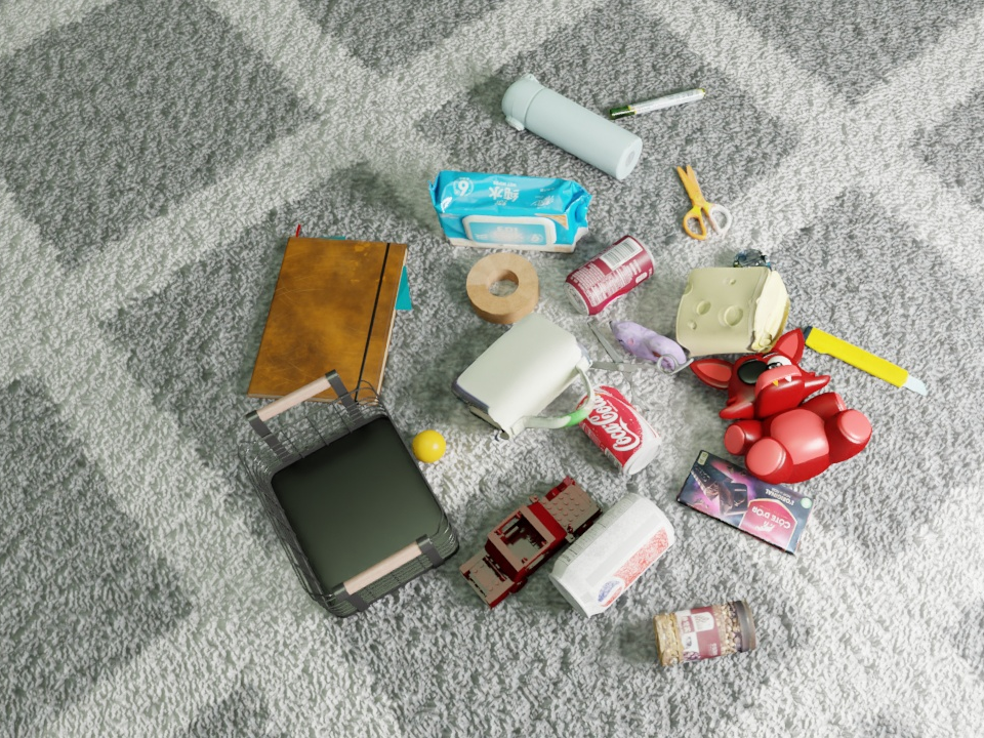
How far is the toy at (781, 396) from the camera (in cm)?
113.0
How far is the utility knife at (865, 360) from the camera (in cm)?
120.7
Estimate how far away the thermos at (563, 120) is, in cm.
133.0
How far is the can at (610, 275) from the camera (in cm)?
122.7
